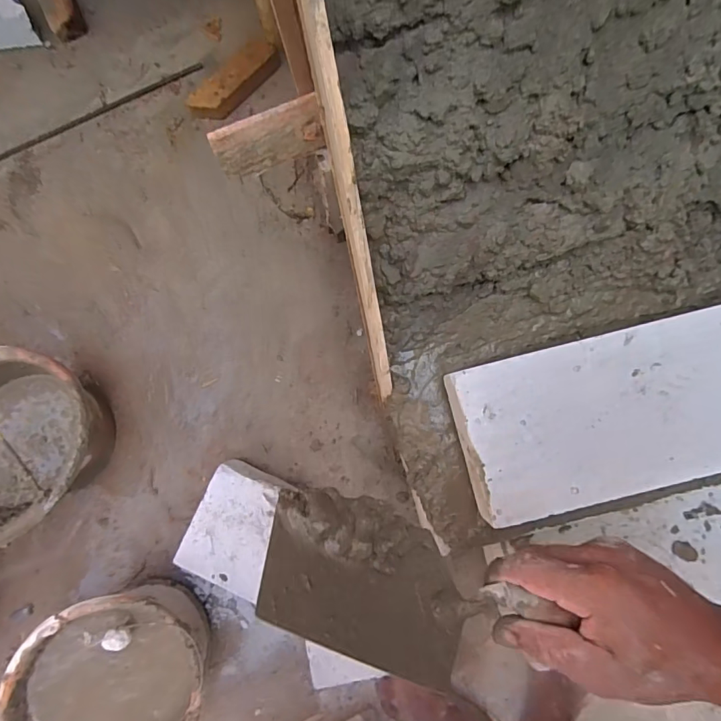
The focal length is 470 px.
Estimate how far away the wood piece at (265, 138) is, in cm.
60.5
